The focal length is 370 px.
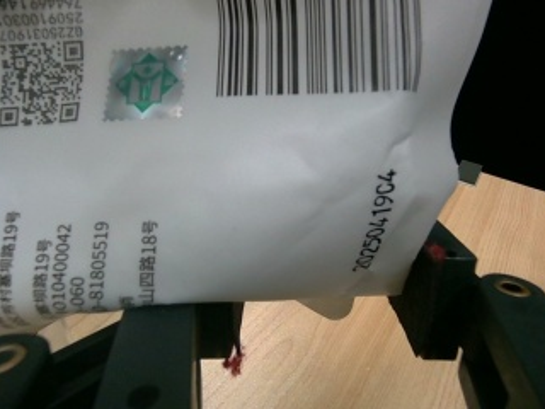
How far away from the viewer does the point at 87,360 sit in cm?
6.4

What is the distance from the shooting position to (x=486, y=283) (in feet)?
0.222

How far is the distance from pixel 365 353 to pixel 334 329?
0.066 feet

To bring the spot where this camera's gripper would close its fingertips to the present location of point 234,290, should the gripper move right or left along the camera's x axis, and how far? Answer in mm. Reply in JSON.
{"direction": "left", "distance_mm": 18}

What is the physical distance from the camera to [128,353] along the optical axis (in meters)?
0.052

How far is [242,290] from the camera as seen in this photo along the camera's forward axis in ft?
0.205

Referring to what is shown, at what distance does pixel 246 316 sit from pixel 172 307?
15.3 centimetres

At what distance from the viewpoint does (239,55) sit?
2.18 inches

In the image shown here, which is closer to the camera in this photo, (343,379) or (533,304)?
(533,304)

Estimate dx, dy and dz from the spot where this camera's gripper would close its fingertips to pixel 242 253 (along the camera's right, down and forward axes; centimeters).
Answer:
(-1.6, 0.0, -5.6)

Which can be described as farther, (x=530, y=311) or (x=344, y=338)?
(x=344, y=338)

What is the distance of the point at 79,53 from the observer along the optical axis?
55 mm

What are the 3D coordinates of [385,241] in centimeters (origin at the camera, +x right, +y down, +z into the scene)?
(1.9, 0.6, 6.2)

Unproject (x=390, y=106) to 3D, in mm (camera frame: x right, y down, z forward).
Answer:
(17, -14, 54)

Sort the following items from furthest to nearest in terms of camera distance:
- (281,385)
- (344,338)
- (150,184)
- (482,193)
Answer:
(482,193) > (344,338) > (281,385) > (150,184)

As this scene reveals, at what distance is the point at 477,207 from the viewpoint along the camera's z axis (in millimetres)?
313

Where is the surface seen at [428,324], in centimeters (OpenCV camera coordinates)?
(3.1, 2.4, 7.2)

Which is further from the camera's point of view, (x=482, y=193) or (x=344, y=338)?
(x=482, y=193)

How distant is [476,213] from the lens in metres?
0.305

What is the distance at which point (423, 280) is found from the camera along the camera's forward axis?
71 mm

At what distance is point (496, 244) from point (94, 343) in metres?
0.288

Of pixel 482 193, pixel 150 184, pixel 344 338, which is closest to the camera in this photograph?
pixel 150 184

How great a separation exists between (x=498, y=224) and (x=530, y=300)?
269 mm

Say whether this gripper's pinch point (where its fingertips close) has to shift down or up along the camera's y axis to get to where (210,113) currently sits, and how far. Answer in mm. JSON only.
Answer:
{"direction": "up", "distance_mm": 21}

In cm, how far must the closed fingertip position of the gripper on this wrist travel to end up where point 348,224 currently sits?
5.5

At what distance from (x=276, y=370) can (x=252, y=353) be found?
0.015 m

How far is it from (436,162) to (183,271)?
4.3 cm
